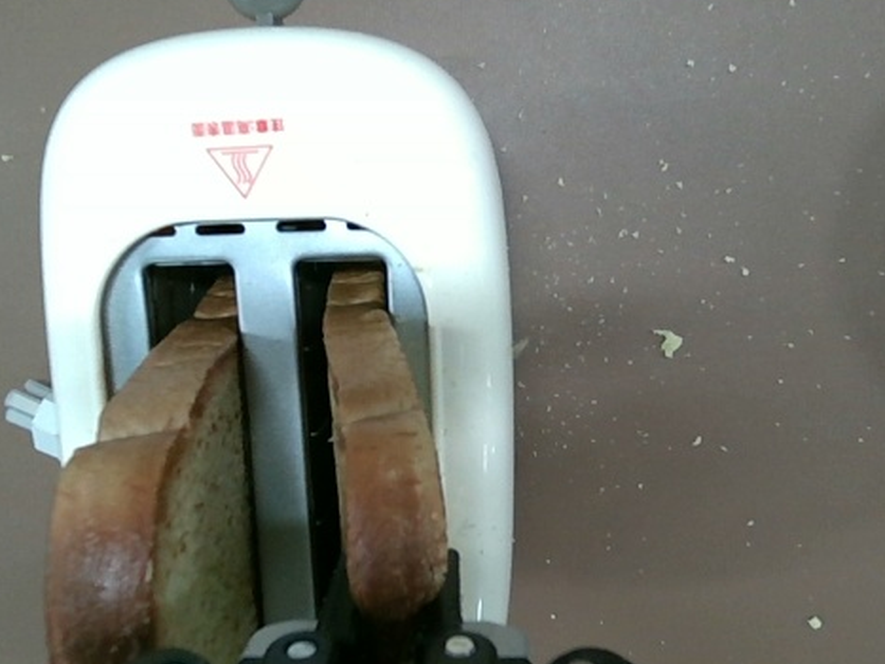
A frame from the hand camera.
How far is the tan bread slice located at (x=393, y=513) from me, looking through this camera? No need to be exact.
13cm
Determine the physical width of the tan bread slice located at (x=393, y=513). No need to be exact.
2cm
